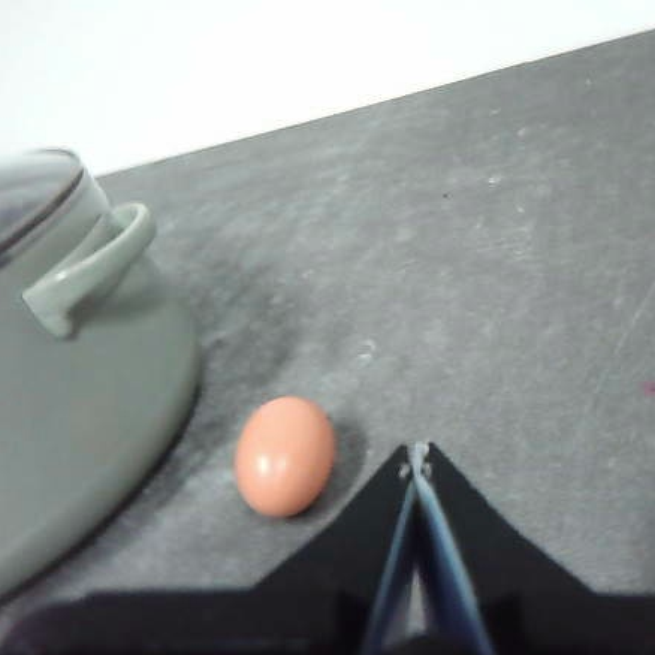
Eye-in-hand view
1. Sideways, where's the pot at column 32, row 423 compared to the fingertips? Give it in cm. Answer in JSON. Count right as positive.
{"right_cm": -15.8}
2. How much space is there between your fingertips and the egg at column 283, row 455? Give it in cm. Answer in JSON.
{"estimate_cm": 16.3}
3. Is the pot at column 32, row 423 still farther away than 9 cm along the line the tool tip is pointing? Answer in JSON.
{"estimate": true}
